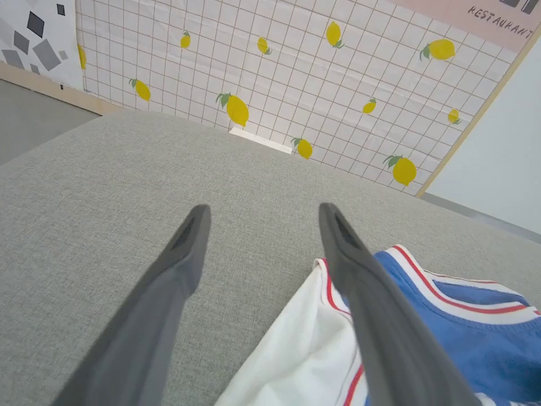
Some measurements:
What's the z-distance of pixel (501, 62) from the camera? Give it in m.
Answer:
around 0.712m
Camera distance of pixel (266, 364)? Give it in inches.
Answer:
around 6.9in
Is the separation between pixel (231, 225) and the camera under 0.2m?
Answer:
nope
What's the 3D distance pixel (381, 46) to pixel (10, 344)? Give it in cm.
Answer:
around 89.4cm
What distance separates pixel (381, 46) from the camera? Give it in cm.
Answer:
around 73.1cm
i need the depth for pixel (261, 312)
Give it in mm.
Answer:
around 203mm
